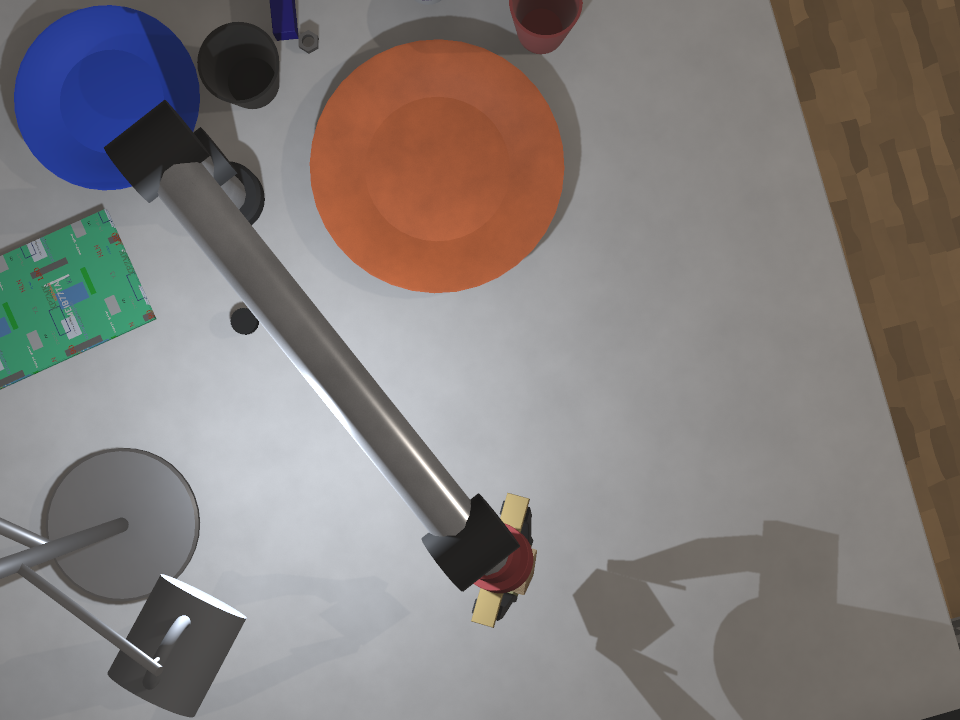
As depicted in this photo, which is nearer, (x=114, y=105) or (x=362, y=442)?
(x=362, y=442)

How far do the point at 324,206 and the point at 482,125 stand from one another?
0.594 ft

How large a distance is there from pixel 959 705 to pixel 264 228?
2.804 feet

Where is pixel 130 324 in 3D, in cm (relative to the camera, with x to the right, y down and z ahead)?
(-35.4, -3.6, 145.7)

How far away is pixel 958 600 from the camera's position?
2120 mm

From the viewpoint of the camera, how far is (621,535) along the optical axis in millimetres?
1461

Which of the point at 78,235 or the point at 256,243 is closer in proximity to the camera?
the point at 256,243

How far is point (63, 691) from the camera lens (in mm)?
1457

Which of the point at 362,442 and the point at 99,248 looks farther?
the point at 99,248

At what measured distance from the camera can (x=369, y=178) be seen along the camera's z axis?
57.70 inches

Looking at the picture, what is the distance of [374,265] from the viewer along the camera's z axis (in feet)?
4.75

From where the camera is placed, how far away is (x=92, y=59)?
4.819 feet

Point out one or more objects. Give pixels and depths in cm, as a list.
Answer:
- cup [240, 65]: 146.9 cm

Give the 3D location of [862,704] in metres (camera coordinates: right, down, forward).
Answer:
(0.387, 0.348, 1.456)

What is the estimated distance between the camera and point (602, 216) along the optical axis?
146.9cm

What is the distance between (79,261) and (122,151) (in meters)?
0.45

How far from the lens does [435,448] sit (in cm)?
146.3

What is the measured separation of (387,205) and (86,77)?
33.4cm
